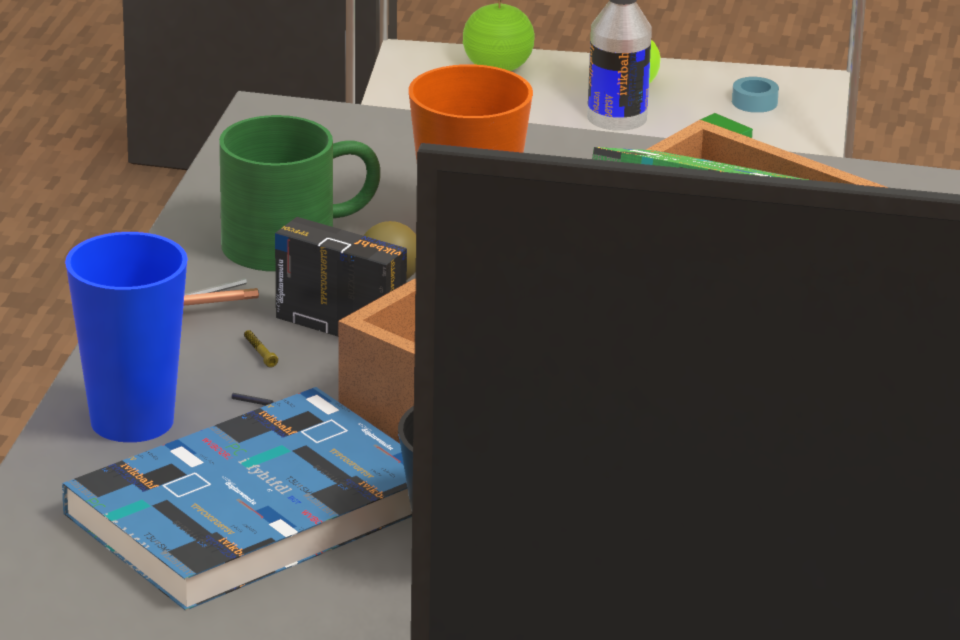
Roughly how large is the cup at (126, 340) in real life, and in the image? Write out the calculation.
True size ≈ 13.0 cm
Edges: (126, 232), (126, 442)
Size in the image = 442 - 232 = 210 px
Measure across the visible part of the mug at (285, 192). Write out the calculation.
True size ≈ 11.2 cm
Edges: (220, 194), (375, 191)
Size in the image = sqrt((375 - 220)^2 + (194 - 191)^2) = 155 px
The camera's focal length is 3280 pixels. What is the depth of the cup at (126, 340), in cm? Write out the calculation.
Distance = focal length * true size / size in the image = 3280 * 13.0 / 210 = 203.0 cm
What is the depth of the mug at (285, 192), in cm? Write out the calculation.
Distance = focal length * true size / size in the image = 3280 * 11.2 / 155 = 237.0 cm
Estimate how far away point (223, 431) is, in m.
2.009
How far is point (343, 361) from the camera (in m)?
2.036
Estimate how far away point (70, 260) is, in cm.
200.2
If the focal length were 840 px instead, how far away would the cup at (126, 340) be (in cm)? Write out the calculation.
Distance = focal length * true size / size in the image = 840 * 13.0 / 210 = 52.0 cm
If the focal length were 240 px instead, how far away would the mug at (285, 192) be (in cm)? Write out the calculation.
Distance = focal length * true size / size in the image = 240 * 11.2 / 155 = 17.3 cm
